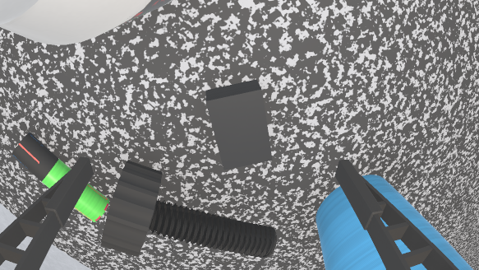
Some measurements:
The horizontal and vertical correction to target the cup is 3 inches right and 2 inches down.
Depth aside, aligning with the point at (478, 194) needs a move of 12 inches right and 4 inches down.
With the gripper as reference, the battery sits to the left.
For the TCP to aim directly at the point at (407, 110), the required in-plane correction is 5 inches right and 0 inches up.
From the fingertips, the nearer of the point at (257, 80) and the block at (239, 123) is the block at (239, 123).
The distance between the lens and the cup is 4 inches.
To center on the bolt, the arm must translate left.
